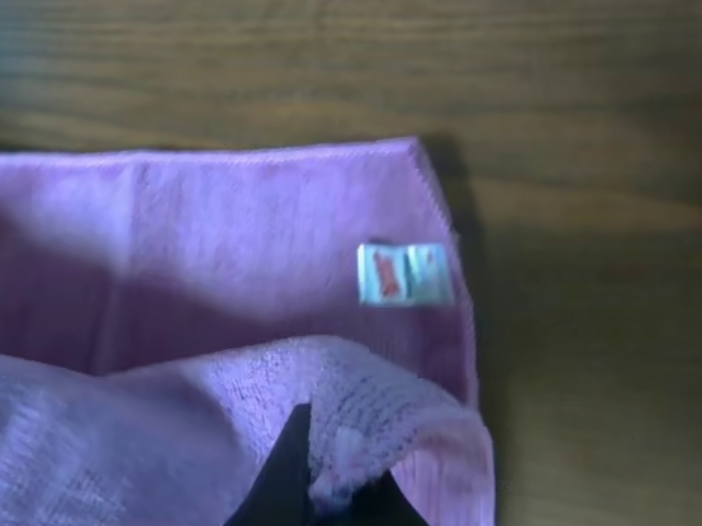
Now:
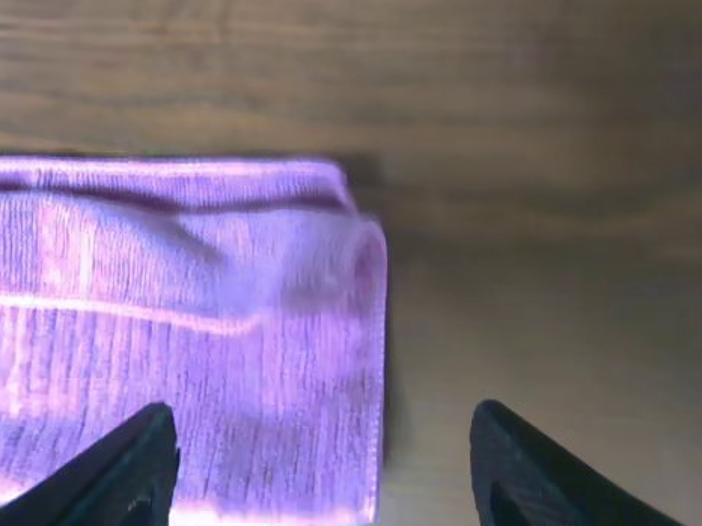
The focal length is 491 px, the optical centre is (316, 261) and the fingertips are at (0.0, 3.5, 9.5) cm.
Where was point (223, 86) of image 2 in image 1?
[317, 79]
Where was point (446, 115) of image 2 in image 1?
[543, 103]
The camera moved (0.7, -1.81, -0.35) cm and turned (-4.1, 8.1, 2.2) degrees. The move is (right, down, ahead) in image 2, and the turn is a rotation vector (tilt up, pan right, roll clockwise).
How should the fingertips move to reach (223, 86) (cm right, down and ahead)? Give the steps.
Match in image 1: (317, 79)
Lens distortion: small
Without the rotation = (317, 79) rotated by (4.1, -8.1, -2.2) degrees = (238, 37)
Parallax in y = 37 − 86 = -49 px
Pixels from centre = 37 − 261 = -224 px
Depth = (focal length × move down − pixels from centre × move ahead) / parallax = (491 × (-1.81) − (-224) × (-0.35)) / (-49) = (-888.71 − 78.4) / (-49) = -967.11 / (-49) = 19.7 cm
Right of the camera = (x − centre x) × depth / focal length = (223 − 316) × 19.7 / 491 = -3.7 cm
Down from the camera = (y − centre y) × depth / focal length = (86 − 261) × 19.7 / 491 = -7.0 cm
Offset = (right, down, depth) − fingertips = (-3.7, -7.0, 19.7) − (0.0, 3.5, 9.5) = (-3.7, -10.5, 10.2) cm
Between the fingers? no
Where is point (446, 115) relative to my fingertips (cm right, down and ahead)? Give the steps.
Match in image 1: (543, 103)
Lens distortion: small
Without the rotation = (543, 103) rotated by (4.1, -8.1, -2.2) degrees = (461, 66)
Parallax in y = 66 − 115 = -49 px
Pixels from centre = 66 − 261 = -195 px
Depth = (focal length × move down − pixels from centre × move ahead) / parallax = (491 × (-1.81) − (-195) × (-0.35)) / (-49) = (-888.71 − 68.25) / (-49) = -956.96 / (-49) = 19.5 cm
Right of the camera = (x − centre x) × depth / focal length = (446 − 316) × 19.5 / 491 = 5.2 cm
Down from the camera = (y − centre y) × depth / focal length = (115 − 261) × 19.5 / 491 = -5.8 cm
Offset = (right, down, depth) − fingertips = (5.2, -5.8, 19.5) − (0.0, 3.5, 9.5) = (5.2, -9.3, 10.0) cm
Between the fingers? no
